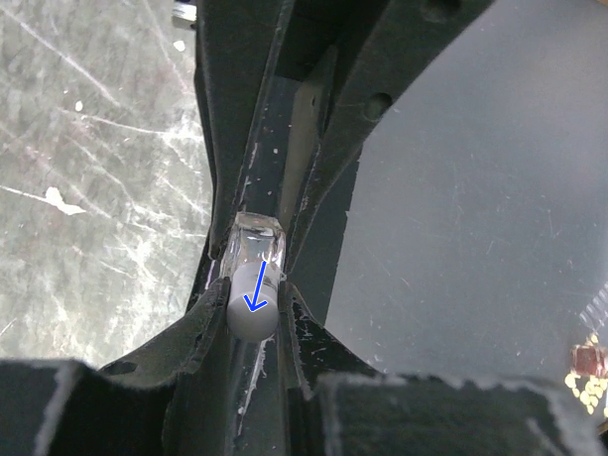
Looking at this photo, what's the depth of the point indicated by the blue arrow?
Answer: ~4.7 inches
